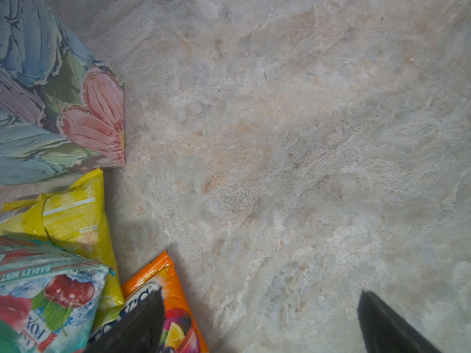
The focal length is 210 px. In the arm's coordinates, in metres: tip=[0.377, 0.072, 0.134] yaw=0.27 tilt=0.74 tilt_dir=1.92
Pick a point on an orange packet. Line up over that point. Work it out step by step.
Orange packet: at (177, 319)
Spot straight below the gripper: (269, 271)
Offset right in the picture ≈ -0.080 m
Offset up in the picture ≈ -0.036 m
Picture right, in the arm's axes = (cos(yaw), sin(yaw)) = (cos(0.27), sin(0.27)) = (0.964, 0.267)
Picture up, in the arm's axes = (-sin(yaw), cos(yaw)) = (-0.267, 0.964)
Move = offset right · picture right + offset up · picture up = -0.080 · (0.964, 0.267) + (-0.036) · (-0.267, 0.964) = (-0.068, -0.056) m
Target = tip + move = (0.377, 0.072) + (-0.068, -0.056) = (0.309, 0.016) m
Length of the move = √((-0.068)² + (-0.056)²) = 0.088 m
Already lined up (within 0.02 m)? 0.088 ≥ 0.02, so no
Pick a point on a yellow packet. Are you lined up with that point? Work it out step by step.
Yellow packet: at (68, 211)
Spot straight below the gripper: (269, 271)
Offset right in the picture ≈ -0.194 m
Offset up in the picture ≈ 0.056 m
Picture right, in the arm's axes = (cos(yaw), sin(yaw)) = (cos(0.27), sin(0.27)) = (0.964, 0.267)
Picture up, in the arm's axes = (-sin(yaw), cos(yaw)) = (-0.267, 0.964)
Move = offset right · picture right + offset up · picture up = -0.194 · (0.964, 0.267) + 0.056 · (-0.267, 0.964) = (-0.202, 0.002) m
Target = tip + move = (0.377, 0.072) + (-0.202, 0.002) = (0.175, 0.074) m
Length of the move = √((-0.202)² + 0.002²) = 0.202 m
Lined up (within 0.02 m)? 0.202 ≥ 0.02, so no
